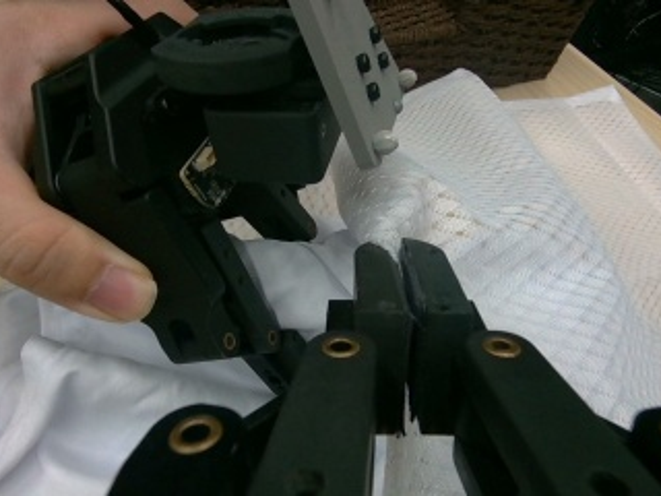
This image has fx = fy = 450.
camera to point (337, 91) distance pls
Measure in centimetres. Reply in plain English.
Point (337, 91) has a depth from the camera of 7.4cm.
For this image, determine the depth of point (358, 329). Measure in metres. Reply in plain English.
The estimated depth of point (358, 329) from the camera is 0.097m.
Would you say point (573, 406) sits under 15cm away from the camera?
Yes.
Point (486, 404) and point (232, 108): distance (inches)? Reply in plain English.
The 3D distance between point (486, 404) and point (232, 108) comes to 2.8in.
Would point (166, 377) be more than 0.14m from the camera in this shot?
Yes.
